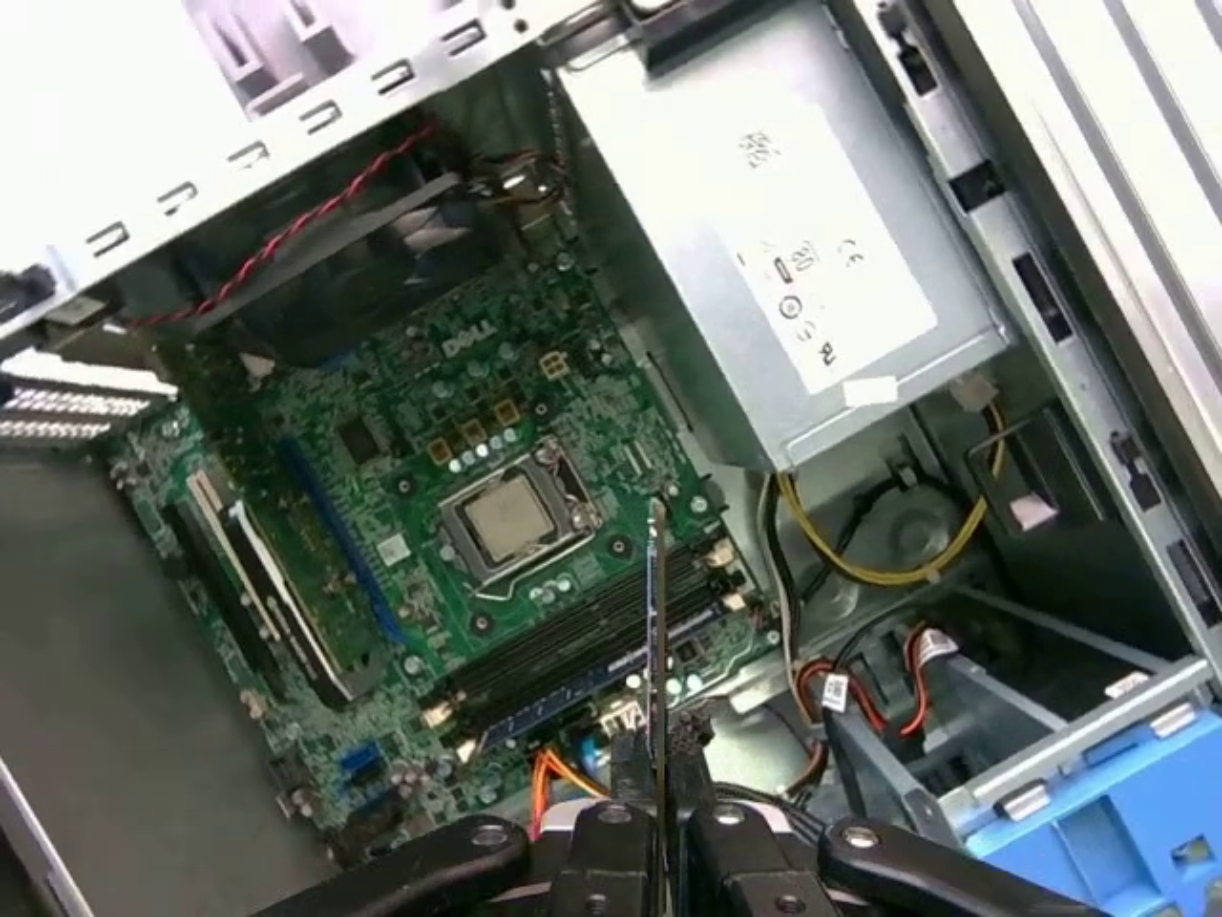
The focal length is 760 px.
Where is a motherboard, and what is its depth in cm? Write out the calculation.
Pixel: (396, 526)
Opposite edges: (210, 636), (659, 407)
Span in the image = √((659 − 210)² + (636 − 407)²) = 504 px
Actual span ≈ 24.2 cm
Distance from the camera = focal length × actual span ÷ span in the image = 760 × 24.2 ÷ 504 = 36.5 cm
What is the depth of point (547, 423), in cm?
35.9
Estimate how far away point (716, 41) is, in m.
0.215
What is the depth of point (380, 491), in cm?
36.1
